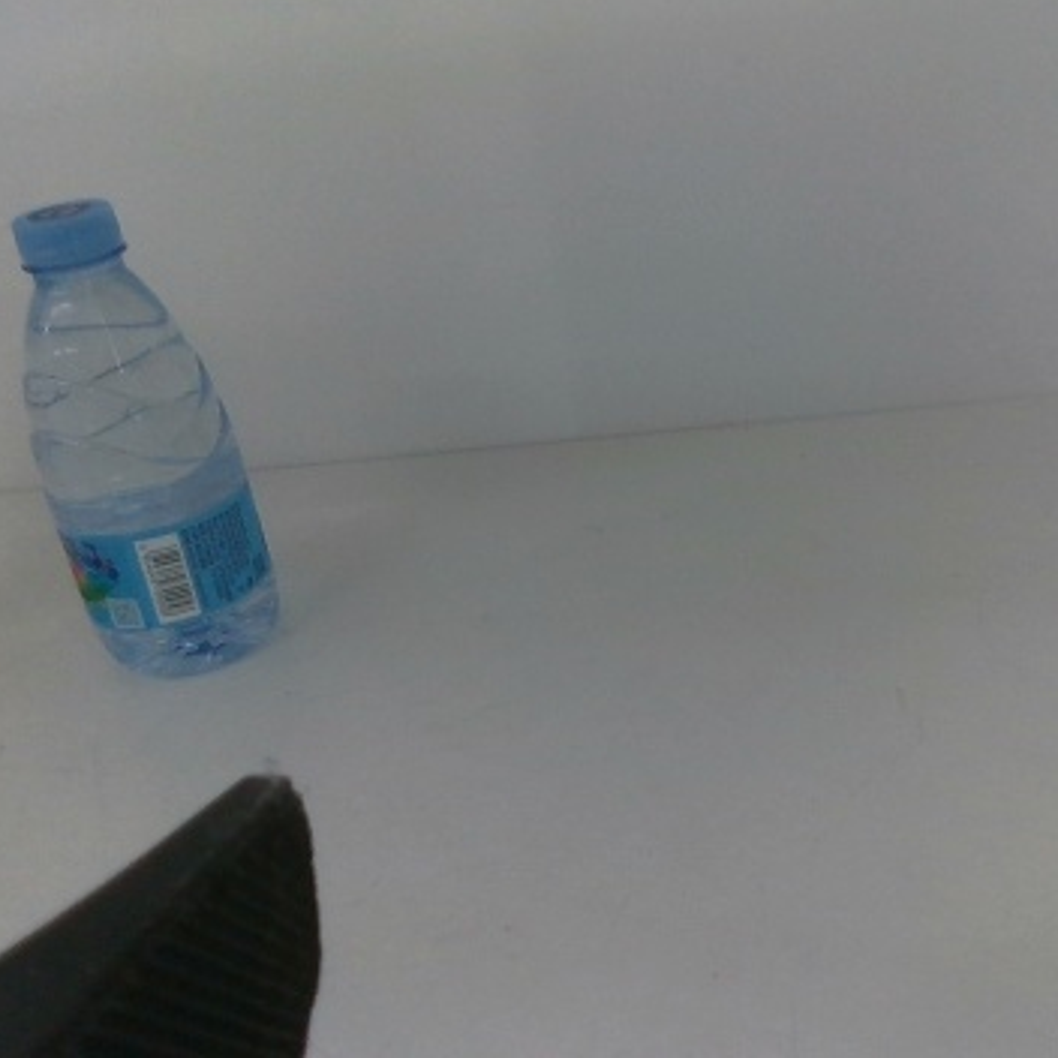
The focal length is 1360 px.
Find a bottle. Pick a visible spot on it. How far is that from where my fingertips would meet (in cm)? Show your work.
Where the fingertips would meet: pixel (731, 878), depth: about 11.9 cm
Bottle: pixel (136, 455), depth: about 46.1 cm
Ahead = object depth - fingertip depth = 46.1 - 11.9 = 34.2 cm
Right of the fingertips: about -18.2 cm
Down from the fingertips: about -5.2 cm
Total distance = sqrt(ahead^2 + right^2 + down^2) = sqrt(34.2^2 + (-18.2)^2 + (-5.2)^2) = 39.1 cm
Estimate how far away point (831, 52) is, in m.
0.575
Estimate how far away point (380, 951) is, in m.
0.364
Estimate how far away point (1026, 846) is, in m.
0.378
